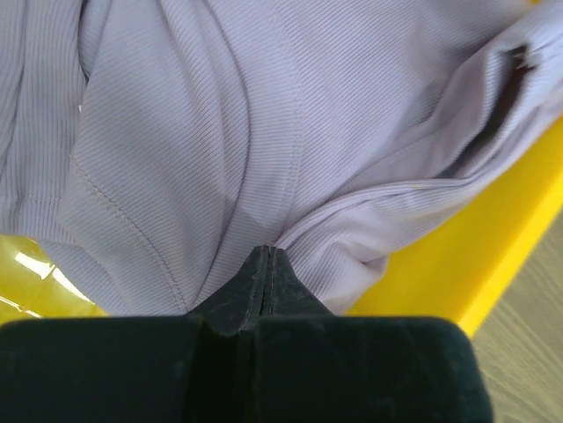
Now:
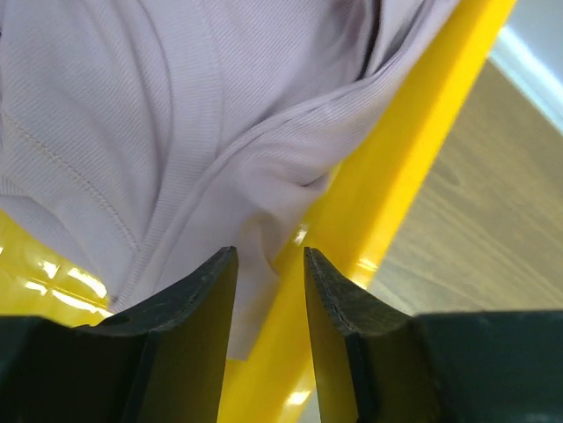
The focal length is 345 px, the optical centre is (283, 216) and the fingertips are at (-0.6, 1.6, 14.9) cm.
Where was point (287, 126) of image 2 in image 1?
[366, 205]
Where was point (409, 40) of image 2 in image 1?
[507, 151]
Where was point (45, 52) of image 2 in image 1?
[130, 102]
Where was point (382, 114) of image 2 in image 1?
[452, 214]
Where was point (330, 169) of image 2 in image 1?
[390, 254]
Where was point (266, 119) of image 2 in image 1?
[346, 196]
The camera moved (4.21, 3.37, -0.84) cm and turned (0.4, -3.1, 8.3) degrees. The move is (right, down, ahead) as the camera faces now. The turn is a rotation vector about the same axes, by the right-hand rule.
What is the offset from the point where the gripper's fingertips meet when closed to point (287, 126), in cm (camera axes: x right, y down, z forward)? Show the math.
Same point in image 1: (366, 205)
Lens distortion: small
Corrected for the turn = (366, 205) rotated by (-0.4, 3.1, -8.3) degrees = (384, 194)
Shift in x = 384 − 287 = 97 px
Pixels from centre = 384 − 283 = 101 px
Depth = (focal length × move right − pixels from centre × move ahead) ÷ shift = (345 × 4.21 − 101 × (-0.84)) ÷ 97 = (1452.45 − (-84.84)) ÷ 97 = 1537.29 ÷ 97 = 15.8 cm
Right of the camera = (x − centre x) × depth ÷ focal length = (287 − 283) × 15.8 ÷ 345 = 0.2 cm
Down from the camera = (y − centre y) × depth ÷ focal length = (126 − 216) × 15.8 ÷ 345 = -4.1 cm
Offset = (right, down, depth) − fingertips = (0.2, -4.1, 15.8) − (-0.6, 1.6, 14.9) = (0.8, -5.7, 0.9) cm
Between the fingers? no
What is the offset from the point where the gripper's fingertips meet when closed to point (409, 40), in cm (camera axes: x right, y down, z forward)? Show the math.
Same point in image 1: (507, 151)
Lens distortion: small
Corrected for the turn = (507, 151) rotated by (-0.4, 3.1, -8.3) degrees = (522, 117)
Shift in x = 522 − 409 = 113 px
Pixels from centre = 522 − 283 = 239 px
Depth = (focal length × move right − pixels from centre × move ahead) ÷ shift = (345 × 4.21 − 239 × (-0.84)) ÷ 113 = (1452.45 − (-200.76)) ÷ 113 = 1653.21 ÷ 113 = 14.6 cm
Right of the camera = (x − centre x) × depth ÷ focal length = (409 − 283) × 14.6 ÷ 345 = 5.3 cm
Down from the camera = (y − centre y) × depth ÷ focal length = (40 − 216) × 14.6 ÷ 345 = -7.4 cm
Offset = (right, down, depth) − fingertips = (5.3, -7.4, 14.6) − (-0.6, 1.6, 14.9) = (5.9, -9.0, -0.3) cm
Between the fingers? no
